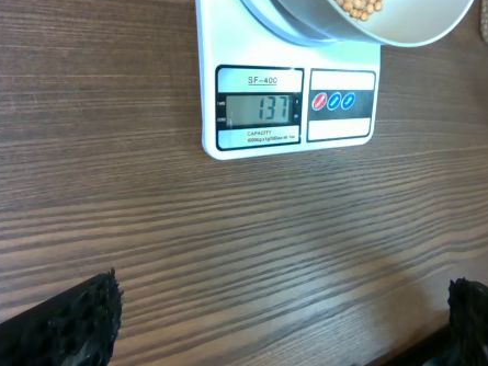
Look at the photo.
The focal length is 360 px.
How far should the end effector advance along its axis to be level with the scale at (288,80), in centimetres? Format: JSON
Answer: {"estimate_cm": 18.3}
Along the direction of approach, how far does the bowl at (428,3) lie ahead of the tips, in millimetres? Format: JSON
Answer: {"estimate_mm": 189}
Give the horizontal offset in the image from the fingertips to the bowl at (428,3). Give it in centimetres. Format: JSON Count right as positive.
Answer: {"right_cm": 9.0}
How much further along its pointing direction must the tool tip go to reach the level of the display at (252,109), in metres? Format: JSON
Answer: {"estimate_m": 0.164}
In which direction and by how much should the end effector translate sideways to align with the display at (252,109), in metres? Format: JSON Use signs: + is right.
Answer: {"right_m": -0.027}
